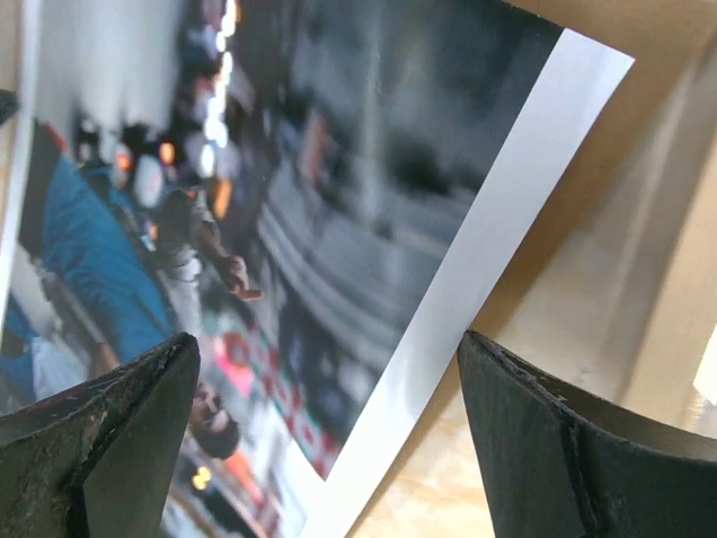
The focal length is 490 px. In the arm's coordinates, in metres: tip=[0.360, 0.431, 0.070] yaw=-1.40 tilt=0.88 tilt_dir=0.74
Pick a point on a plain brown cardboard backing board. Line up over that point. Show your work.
Plain brown cardboard backing board: at (661, 31)
Where the gripper would land: (390, 313)
Error right in the picture: about 0.078 m
Error up in the picture: about 0.088 m
Picture right, in the arm's axes = (cos(yaw), sin(yaw)) = (cos(-1.40), sin(-1.40)) = (0.170, -0.985)
Picture up, in the arm's axes = (-sin(yaw), cos(yaw)) = (0.985, 0.170)
Move = error right * picture right + error up * picture up = 0.078 * (0.170, -0.985) + 0.088 * (0.985, 0.170) = (0.100, -0.062) m
Target = tip + move = (0.360, 0.431) + (0.100, -0.062) = (0.460, 0.369) m
Length of the move = sqrt(0.100^2 + (-0.062)^2) = 0.118 m
Lined up before moving (within 0.02 m)? 0.118 >= 0.02, so no
